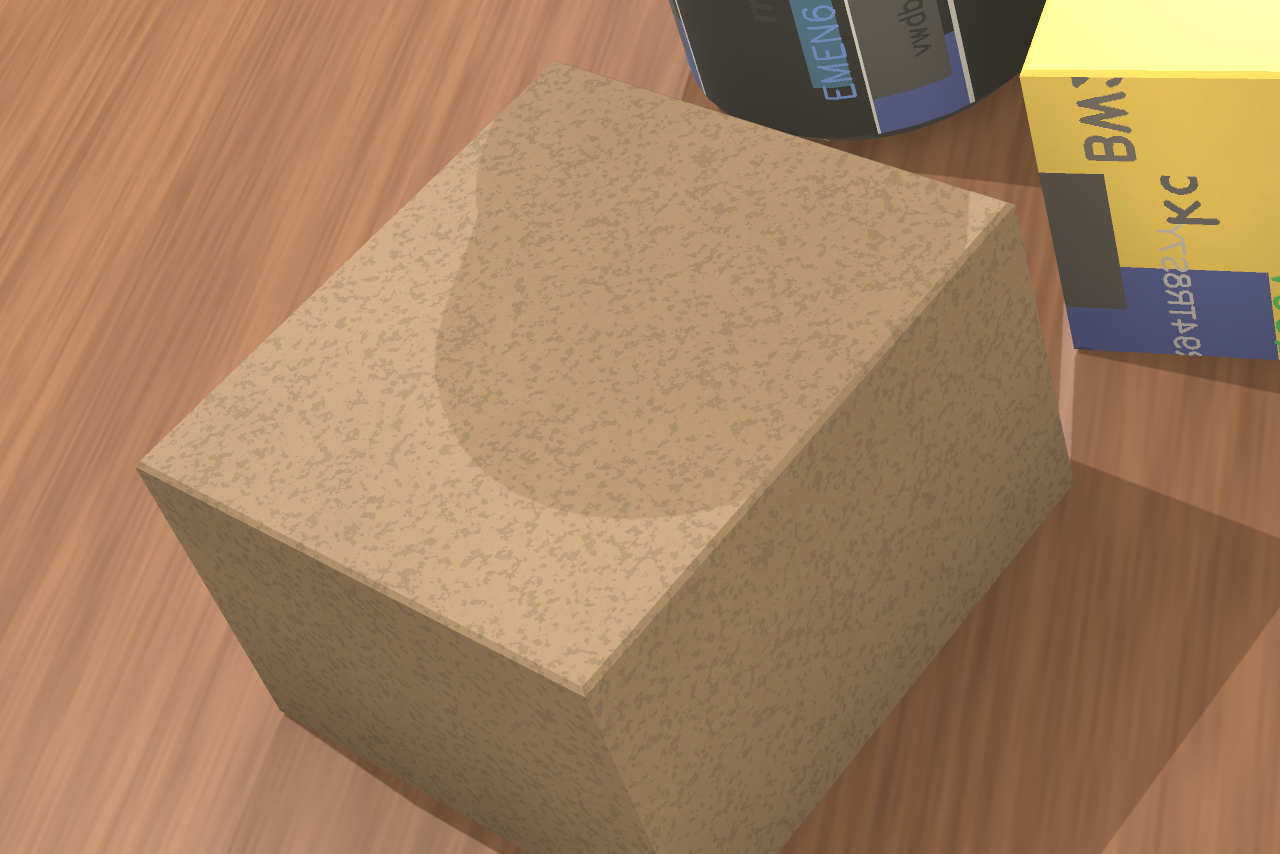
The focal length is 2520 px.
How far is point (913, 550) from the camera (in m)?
0.376
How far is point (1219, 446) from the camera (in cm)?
40.7
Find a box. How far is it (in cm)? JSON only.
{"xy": [627, 470], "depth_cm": 34.9}
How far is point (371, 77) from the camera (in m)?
0.540
